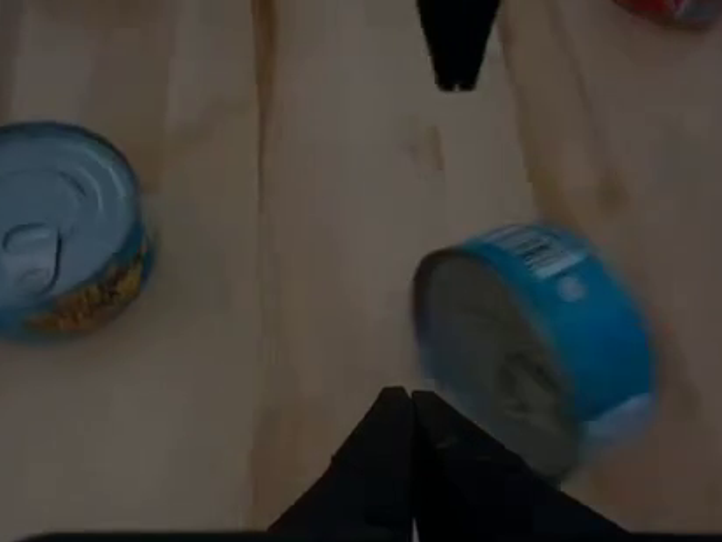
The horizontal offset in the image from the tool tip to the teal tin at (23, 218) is 14 cm left.
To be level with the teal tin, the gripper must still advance 12 cm.
